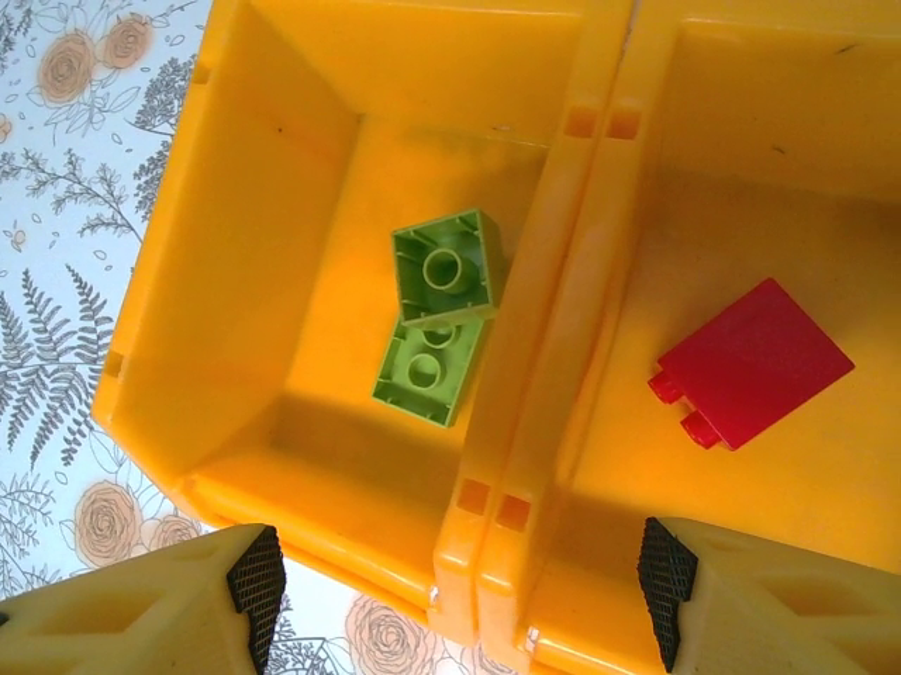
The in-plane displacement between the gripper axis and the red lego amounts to 8.2cm right and 0.3cm up.
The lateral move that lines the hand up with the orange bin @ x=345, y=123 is 4.3cm left.
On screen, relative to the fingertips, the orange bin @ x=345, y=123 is higher.
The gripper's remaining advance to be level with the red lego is 6.2cm.
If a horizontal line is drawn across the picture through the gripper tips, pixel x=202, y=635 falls below it.
